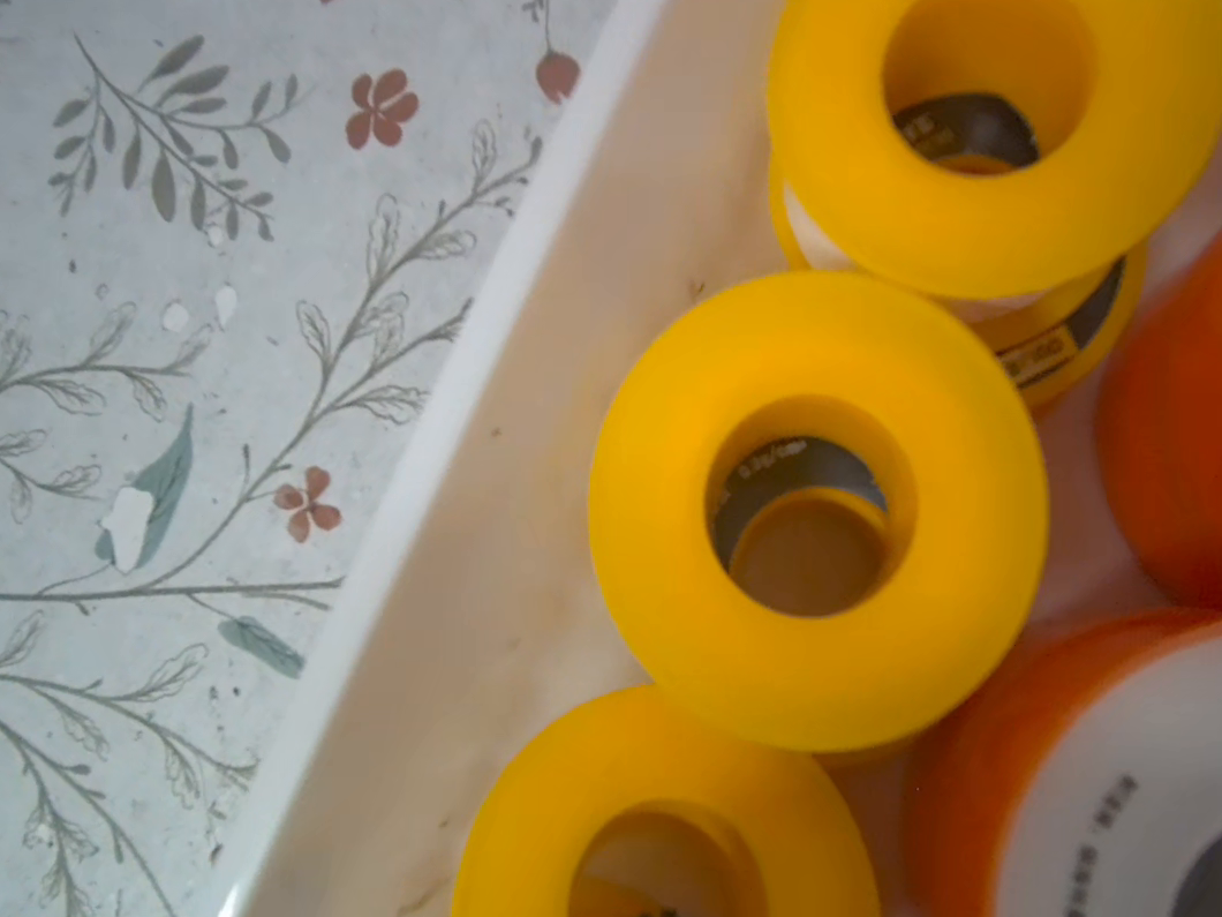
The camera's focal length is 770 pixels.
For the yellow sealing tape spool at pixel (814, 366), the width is 58mm.
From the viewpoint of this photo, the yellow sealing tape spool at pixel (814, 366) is 102mm away.
